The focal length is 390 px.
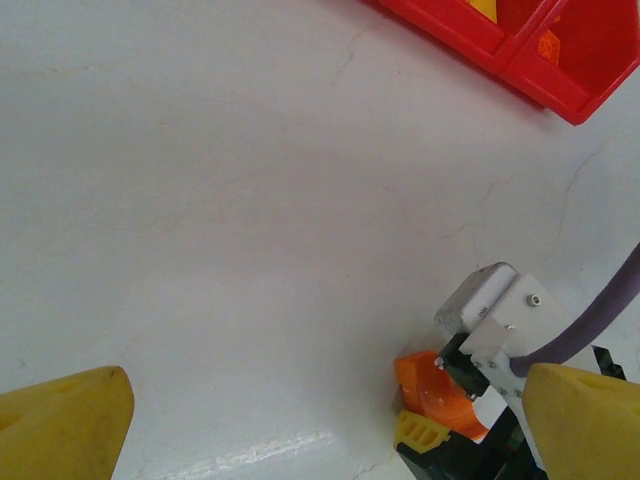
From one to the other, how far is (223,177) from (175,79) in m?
0.059

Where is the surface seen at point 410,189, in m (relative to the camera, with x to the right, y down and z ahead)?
(0.066, -0.037, 0.290)

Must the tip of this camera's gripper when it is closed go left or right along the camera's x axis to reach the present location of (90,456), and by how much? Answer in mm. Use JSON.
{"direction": "left", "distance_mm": 48}

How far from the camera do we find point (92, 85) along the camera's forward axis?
7.59 inches

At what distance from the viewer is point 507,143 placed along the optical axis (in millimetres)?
356

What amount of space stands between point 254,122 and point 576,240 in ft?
1.137

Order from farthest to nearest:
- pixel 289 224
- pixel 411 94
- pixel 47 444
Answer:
pixel 411 94, pixel 289 224, pixel 47 444

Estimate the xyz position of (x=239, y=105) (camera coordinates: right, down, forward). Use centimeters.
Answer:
(-4.8, -7.9, 23.0)

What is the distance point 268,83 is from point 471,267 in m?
0.205

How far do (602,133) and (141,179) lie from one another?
49.5 cm

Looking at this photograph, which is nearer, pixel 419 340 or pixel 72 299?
pixel 72 299

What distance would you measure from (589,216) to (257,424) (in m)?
0.398

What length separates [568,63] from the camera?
0.382m

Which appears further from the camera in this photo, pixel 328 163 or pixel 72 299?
pixel 328 163

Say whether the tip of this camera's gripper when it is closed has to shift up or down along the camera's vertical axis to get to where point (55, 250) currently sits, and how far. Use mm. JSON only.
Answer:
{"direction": "up", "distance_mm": 30}

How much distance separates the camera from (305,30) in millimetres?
260

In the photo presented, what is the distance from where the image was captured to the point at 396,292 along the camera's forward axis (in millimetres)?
272

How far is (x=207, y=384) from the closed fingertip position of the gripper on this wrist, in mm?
131

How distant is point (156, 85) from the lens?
20.8 centimetres

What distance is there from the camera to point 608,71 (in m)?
0.350

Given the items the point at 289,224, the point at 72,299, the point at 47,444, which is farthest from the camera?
the point at 289,224

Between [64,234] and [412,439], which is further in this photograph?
[412,439]

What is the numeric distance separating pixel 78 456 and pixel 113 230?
0.134 metres

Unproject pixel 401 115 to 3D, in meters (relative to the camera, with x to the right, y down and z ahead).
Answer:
(0.061, -0.093, 0.295)

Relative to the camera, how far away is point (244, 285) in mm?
219

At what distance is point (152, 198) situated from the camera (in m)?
0.201

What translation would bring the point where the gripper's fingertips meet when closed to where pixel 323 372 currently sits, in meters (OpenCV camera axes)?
(0.000, 0.045, 0.143)
